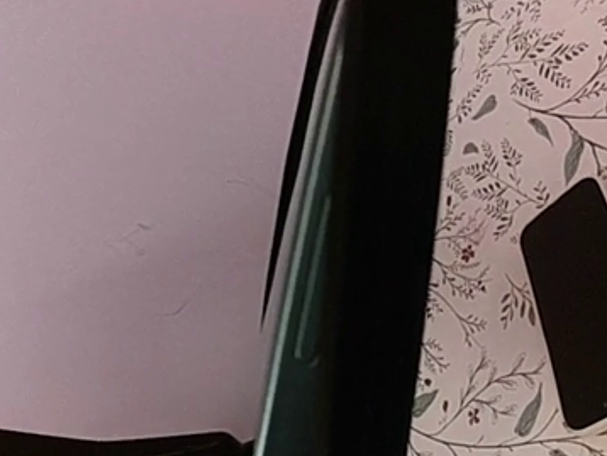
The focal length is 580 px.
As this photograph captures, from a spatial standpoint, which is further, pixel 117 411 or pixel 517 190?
pixel 117 411

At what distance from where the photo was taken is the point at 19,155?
0.615m

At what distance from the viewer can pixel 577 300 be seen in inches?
11.84

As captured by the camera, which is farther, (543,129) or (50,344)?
(50,344)

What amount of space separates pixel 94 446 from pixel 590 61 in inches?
15.36

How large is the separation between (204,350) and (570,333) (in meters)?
0.511

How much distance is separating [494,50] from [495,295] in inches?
9.39

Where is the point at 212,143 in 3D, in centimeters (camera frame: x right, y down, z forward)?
(-11.0, -10.2, 68.9)

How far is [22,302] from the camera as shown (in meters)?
0.635

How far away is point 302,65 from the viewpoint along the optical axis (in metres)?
0.712

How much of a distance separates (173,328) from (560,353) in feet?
1.670

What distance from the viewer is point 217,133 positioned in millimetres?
689

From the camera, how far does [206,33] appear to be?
669 mm

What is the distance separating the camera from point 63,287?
65.0cm

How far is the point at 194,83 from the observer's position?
0.672m

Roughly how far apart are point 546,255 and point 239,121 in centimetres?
45.2

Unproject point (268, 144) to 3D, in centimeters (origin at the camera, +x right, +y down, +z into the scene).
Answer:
(-4.3, -10.3, 71.2)

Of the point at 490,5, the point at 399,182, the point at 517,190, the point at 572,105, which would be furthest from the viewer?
the point at 490,5

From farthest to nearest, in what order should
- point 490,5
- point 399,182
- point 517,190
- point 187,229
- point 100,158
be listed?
point 187,229, point 100,158, point 490,5, point 517,190, point 399,182

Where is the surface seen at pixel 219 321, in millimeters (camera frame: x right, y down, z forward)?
(-107, 116, 719)

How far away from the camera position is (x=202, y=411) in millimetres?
725

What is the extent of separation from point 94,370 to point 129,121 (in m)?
0.304

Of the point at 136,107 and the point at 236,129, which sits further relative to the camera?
the point at 236,129
